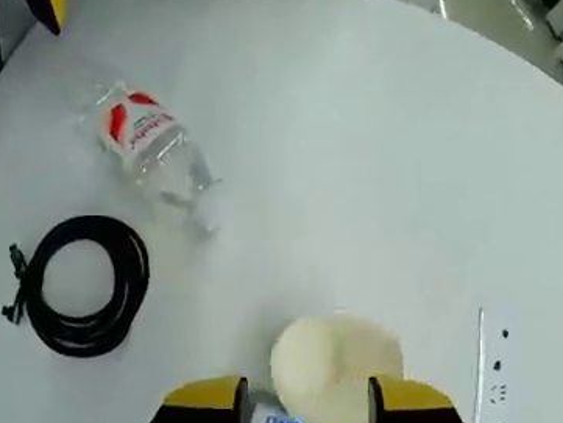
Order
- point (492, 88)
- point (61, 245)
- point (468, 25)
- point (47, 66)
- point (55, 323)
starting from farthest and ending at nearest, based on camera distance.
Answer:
1. point (468, 25)
2. point (492, 88)
3. point (47, 66)
4. point (61, 245)
5. point (55, 323)

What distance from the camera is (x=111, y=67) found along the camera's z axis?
0.949 ft

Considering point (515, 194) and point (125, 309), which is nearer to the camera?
point (125, 309)

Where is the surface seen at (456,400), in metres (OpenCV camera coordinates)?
(0.153, 0.166, 0.226)

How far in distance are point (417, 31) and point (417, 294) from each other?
1.194ft

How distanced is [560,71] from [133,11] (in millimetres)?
3365

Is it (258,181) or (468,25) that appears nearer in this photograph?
(258,181)

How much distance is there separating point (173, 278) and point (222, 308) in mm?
42

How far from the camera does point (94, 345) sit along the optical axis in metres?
0.192

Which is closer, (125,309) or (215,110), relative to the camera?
(125,309)

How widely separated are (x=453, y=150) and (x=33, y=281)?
41.6cm

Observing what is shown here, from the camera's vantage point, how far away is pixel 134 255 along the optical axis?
224 millimetres

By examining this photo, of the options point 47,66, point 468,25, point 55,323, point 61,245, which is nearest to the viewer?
point 55,323

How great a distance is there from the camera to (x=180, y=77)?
296 millimetres

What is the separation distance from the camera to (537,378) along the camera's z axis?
0.241 m

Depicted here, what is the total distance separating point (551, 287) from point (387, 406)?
1.141 feet

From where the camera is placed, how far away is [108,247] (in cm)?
22.1

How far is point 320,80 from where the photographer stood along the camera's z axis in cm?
32.1

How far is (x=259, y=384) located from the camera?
0.213 m

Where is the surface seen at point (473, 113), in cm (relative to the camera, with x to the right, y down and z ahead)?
(23.8, -12.8, 35.1)

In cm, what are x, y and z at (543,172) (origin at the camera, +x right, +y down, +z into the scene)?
(35.7, -6.0, 34.5)

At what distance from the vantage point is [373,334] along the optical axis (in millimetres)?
161

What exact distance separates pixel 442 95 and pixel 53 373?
484 mm
